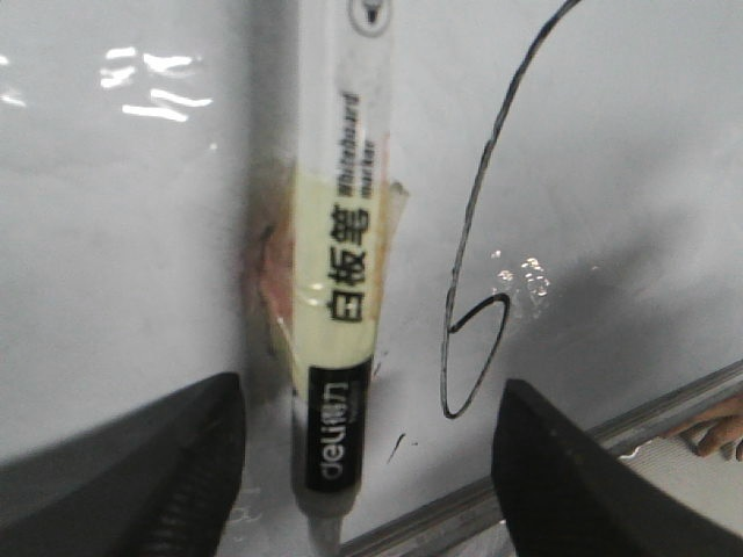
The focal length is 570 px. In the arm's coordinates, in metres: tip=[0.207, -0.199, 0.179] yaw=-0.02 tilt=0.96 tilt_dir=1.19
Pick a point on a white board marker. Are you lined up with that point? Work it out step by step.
White board marker: at (336, 289)
Spot straight below the gripper: (368, 418)
Error right in the image ≈ -0.017 m
Error up in the image ≈ 0.018 m
Image right, in the arm's axes = (cos(yaw), sin(yaw)) = (cos(-0.02), sin(-0.02)) = (1.000, -0.020)
Image up, in the arm's axes = (-sin(yaw), cos(yaw)) = (0.020, 1.000)
Move = error right × image right + error up × image up = -0.017 × (1.000, -0.020) + 0.018 × (0.020, 1.000) = (-0.017, 0.018) m
New position = tip + move = (0.207, -0.199) + (-0.017, 0.018) = (0.190, -0.181) m
Length of the move = √((-0.017)² + 0.018²) = 0.025 m
Lined up (within 0.02 m)? 0.025 ≥ 0.02, so no
